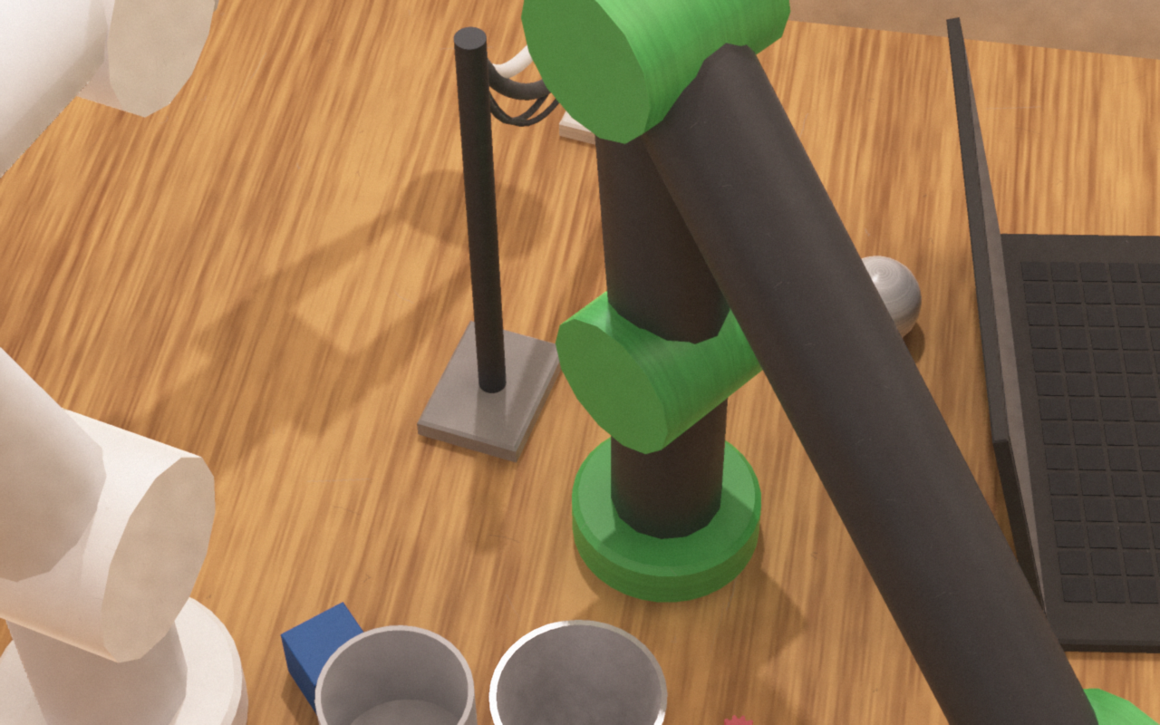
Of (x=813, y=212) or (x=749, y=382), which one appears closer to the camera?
(x=813, y=212)

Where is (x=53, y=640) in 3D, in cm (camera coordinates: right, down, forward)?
(-26.4, 13.9, 111.8)

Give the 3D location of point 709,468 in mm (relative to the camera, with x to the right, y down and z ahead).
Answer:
(72, 60, 1250)

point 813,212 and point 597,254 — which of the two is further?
point 597,254

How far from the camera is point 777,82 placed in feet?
5.178

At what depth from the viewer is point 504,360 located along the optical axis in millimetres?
1368

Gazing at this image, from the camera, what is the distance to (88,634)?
106.2cm

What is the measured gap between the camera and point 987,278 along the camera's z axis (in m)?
1.194

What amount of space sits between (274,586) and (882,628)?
0.356m

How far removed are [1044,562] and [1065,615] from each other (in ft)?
0.124

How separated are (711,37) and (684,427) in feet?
0.818

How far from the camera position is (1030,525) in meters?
1.237

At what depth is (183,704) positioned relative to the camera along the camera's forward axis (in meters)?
1.221

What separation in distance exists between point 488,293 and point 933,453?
357 millimetres

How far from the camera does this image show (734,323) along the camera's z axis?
1171mm

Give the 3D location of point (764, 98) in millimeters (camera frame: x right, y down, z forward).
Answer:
(85, -121, 1024)

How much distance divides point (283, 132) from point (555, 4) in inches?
22.77

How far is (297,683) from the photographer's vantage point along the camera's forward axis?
1265 mm

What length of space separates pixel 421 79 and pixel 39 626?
619 millimetres

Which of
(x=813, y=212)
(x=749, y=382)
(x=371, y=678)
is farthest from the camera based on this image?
(x=749, y=382)

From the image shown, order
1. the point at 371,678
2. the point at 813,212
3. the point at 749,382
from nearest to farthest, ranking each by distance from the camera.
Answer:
1. the point at 813,212
2. the point at 371,678
3. the point at 749,382

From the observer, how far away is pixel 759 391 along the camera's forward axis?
140.1 cm
